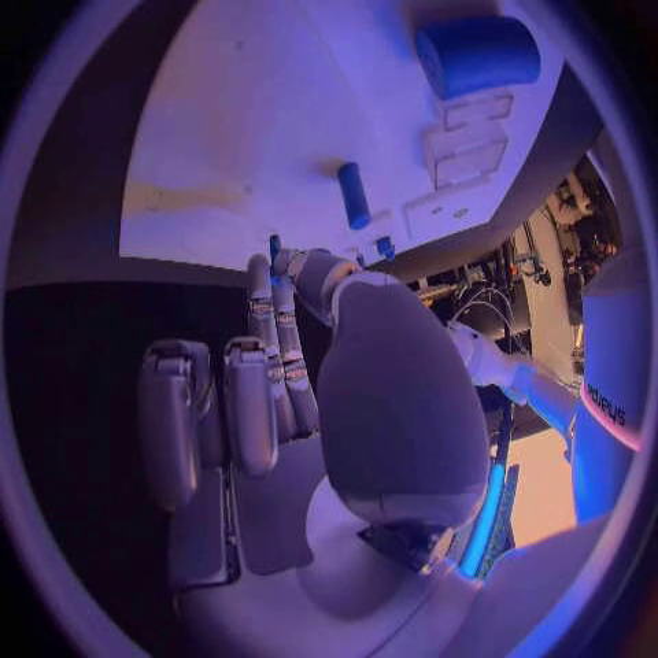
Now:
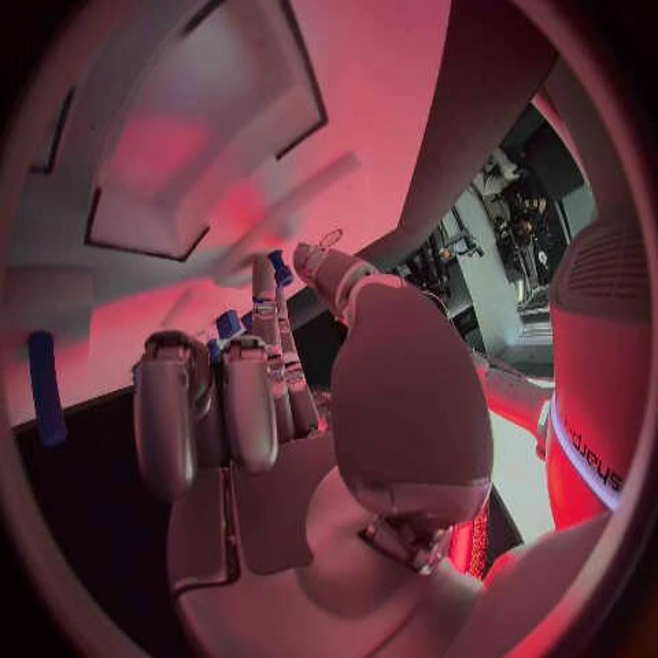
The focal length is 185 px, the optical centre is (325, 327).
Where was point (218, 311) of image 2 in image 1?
[383, 234]
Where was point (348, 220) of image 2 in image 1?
[470, 206]
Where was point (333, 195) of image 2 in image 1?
[473, 190]
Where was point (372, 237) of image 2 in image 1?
[473, 224]
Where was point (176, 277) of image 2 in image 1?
[398, 196]
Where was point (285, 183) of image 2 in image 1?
[464, 178]
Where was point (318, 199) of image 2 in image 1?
[468, 190]
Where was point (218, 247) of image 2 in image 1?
[424, 192]
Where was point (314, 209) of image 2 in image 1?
[464, 194]
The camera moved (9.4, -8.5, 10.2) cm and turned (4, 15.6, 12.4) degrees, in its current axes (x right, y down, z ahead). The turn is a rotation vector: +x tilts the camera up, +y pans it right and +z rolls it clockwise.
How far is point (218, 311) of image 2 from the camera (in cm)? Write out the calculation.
Match in image 1: (383, 234)
Lens distortion: too large to triangulate
Depth ~ 15.9 cm
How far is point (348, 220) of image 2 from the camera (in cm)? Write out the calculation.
Match in image 1: (470, 206)
Lens distortion: too large to triangulate
Depth ~ 14.5 cm
